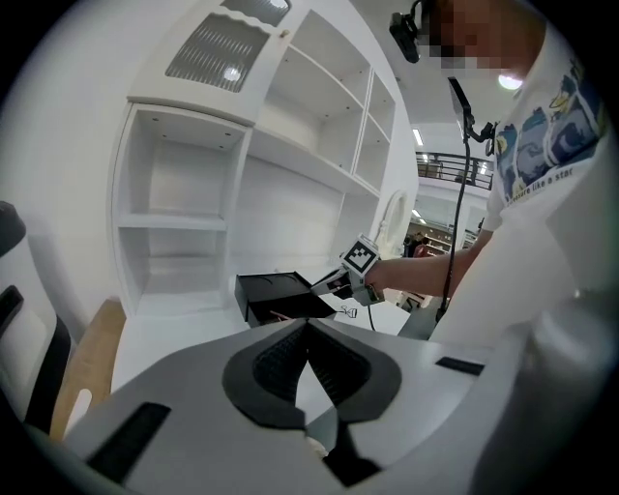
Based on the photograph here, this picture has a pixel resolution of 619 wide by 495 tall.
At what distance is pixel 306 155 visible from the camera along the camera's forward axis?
15.68 inches

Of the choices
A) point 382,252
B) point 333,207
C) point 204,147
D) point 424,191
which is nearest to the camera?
point 204,147

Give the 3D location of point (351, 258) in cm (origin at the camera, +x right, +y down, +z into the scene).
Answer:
(9.5, 2.2, 30.3)

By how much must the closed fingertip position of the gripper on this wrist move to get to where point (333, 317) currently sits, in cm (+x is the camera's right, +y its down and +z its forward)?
(7.4, 16.3, 31.7)

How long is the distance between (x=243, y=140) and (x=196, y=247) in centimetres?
41.7

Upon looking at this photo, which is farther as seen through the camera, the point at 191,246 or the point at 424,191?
the point at 424,191

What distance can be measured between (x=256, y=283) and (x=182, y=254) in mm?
318

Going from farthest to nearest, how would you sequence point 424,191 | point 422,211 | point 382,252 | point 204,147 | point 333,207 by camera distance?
point 422,211 > point 424,191 > point 382,252 > point 333,207 > point 204,147

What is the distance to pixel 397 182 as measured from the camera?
4.342 ft

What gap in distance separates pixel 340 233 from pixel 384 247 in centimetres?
86.3

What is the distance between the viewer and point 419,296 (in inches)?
41.00

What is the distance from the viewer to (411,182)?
163.1cm

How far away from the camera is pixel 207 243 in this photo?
500 mm

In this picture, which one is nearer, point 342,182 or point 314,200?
point 342,182

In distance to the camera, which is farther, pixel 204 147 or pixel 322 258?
pixel 322 258

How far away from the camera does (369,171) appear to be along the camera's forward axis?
0.718m

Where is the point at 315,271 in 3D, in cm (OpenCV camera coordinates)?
(5.0, 13.2, 83.8)

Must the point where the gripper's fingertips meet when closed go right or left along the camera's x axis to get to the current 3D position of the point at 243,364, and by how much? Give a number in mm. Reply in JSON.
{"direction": "left", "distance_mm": 35}

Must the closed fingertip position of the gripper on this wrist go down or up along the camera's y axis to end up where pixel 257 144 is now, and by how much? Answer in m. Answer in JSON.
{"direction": "up", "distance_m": 0.363}

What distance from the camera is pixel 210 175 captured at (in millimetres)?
423

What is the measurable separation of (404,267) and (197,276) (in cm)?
66.6

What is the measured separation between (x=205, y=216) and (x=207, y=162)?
0.645 ft

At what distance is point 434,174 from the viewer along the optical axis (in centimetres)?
285.4

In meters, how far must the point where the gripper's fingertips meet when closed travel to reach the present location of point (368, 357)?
0.058

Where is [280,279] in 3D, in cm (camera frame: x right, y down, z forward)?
(-9.7, 11.6, 52.9)

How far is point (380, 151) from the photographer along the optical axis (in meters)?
0.661

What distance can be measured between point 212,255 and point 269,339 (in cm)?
57.8
